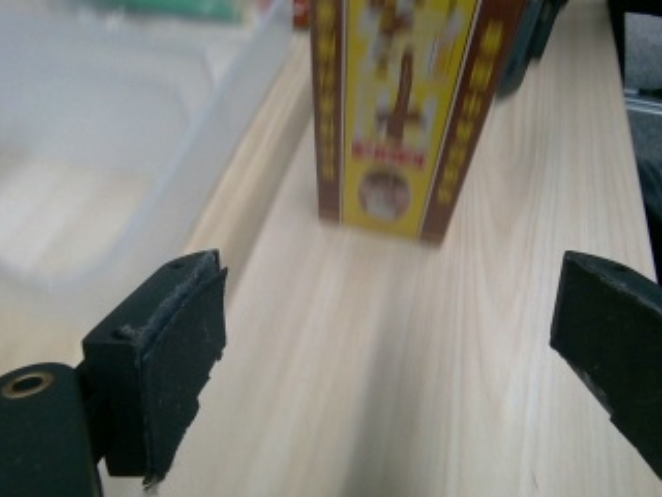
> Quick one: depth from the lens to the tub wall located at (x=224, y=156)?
about 226 mm
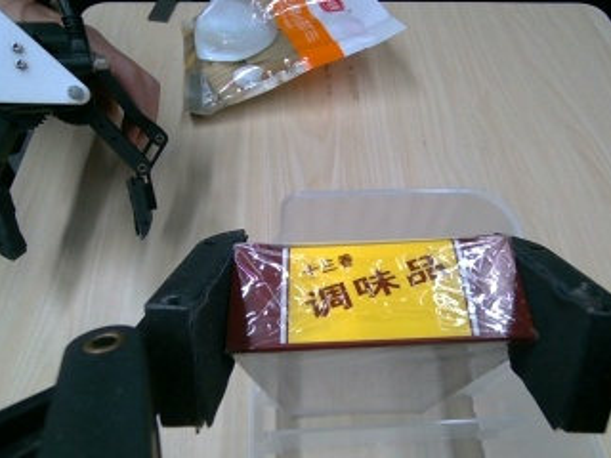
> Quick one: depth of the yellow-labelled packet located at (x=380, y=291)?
about 81 mm
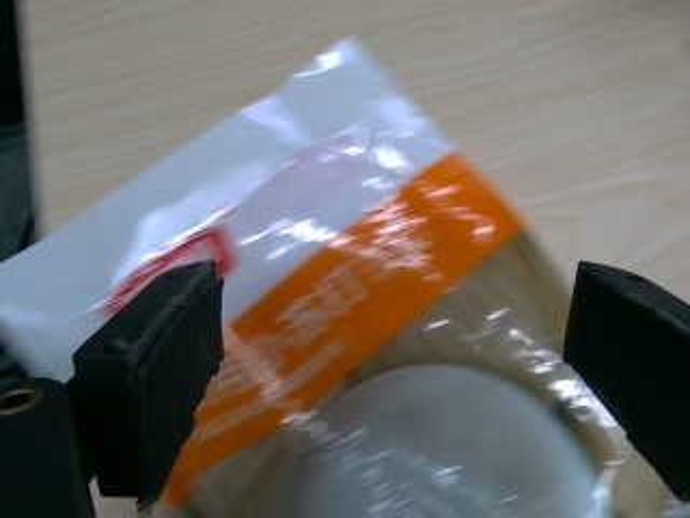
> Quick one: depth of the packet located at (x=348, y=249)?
about 154 mm
